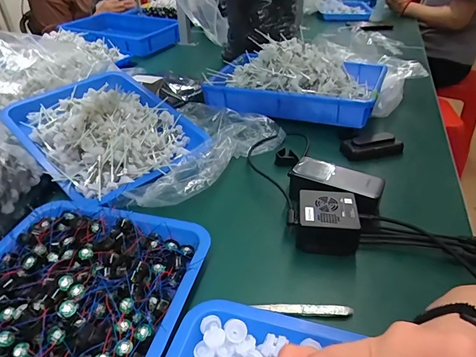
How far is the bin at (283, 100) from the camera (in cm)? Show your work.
Endpoints: (203, 83), (375, 103)
Actual size ≈ 38.6 cm
Size in the image = √((375 − 203)² + (103 − 83)²) = 173 px
Focal length ≈ 360 px
Depth = focal length × actual size ÷ size in the image = 360 × 38.6 ÷ 173 = 80.3 cm
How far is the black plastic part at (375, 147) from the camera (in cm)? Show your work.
Endpoints: (340, 151), (402, 142)
Actual size ≈ 11.4 cm
Size in the image = √((402 − 340)² + (151 − 142)²) = 63 px
Depth = focal length × actual size ÷ size in the image = 360 × 11.4 ÷ 63 = 65.1 cm
